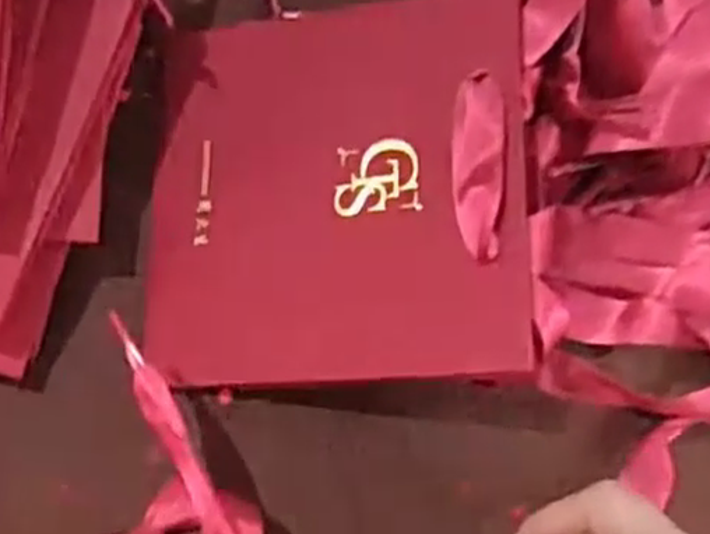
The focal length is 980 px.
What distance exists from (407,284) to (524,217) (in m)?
0.045

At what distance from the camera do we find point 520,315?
313 mm

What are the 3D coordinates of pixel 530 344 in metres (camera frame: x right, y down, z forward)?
(0.055, 0.025, 0.310)

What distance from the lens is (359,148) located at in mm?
346

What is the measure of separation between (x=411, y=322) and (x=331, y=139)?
74mm

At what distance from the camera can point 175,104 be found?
1.225 ft

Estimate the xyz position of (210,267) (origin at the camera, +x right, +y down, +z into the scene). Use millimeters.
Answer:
(-52, 0, 353)

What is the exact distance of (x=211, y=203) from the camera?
1.176 ft

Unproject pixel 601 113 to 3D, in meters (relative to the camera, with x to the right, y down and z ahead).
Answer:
(0.083, -0.052, 0.334)

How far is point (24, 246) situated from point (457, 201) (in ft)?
0.478

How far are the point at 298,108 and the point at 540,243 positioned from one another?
0.334 feet

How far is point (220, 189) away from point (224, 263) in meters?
0.028

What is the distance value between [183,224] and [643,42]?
6.88 inches

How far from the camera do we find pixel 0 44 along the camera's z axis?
312 millimetres

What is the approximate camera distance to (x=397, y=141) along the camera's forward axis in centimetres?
34.2

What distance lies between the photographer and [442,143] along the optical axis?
0.336 meters

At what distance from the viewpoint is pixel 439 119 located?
0.340m

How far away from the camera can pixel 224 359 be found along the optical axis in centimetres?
34.4
